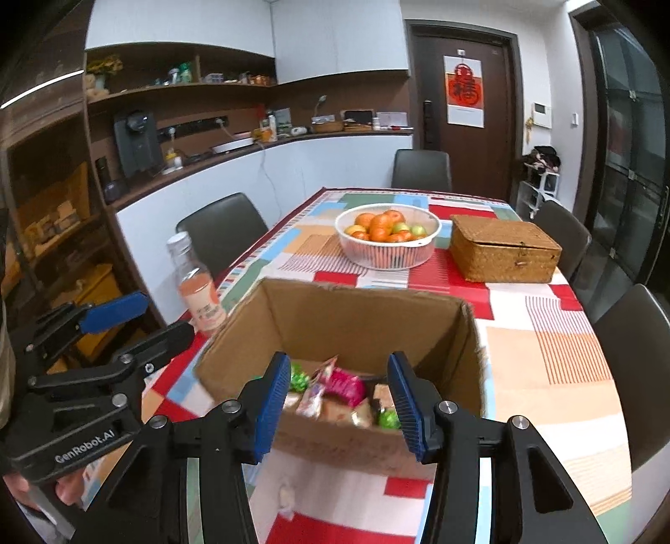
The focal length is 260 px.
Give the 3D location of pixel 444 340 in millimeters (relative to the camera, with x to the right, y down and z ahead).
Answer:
(119, 58, 269)

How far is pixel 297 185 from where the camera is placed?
1.916m

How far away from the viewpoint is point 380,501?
20.4 cm

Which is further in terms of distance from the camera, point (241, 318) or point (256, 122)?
point (256, 122)

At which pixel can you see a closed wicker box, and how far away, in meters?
(505, 249), 0.439 meters

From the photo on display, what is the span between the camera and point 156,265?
33.85 inches

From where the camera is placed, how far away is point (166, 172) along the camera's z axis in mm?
1061

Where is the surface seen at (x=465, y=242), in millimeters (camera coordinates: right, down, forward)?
(263, -95, 484)

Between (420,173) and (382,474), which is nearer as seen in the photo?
(382,474)

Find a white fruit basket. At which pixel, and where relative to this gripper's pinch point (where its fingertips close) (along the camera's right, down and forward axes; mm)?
(387, 239), offset (103, -140, 403)

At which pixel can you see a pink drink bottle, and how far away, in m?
[197, 289], 0.376 m

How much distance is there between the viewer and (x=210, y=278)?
0.396 m

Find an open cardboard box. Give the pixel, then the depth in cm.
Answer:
(356,322), 28.9 cm

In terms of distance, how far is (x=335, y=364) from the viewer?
0.348m

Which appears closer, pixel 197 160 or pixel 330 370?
pixel 330 370

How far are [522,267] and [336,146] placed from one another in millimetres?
1730

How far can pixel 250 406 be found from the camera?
3.20 inches

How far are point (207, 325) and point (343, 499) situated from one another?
35.1cm

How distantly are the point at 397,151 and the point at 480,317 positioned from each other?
146.2 cm

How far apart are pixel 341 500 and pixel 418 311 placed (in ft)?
0.738

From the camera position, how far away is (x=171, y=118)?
1067mm
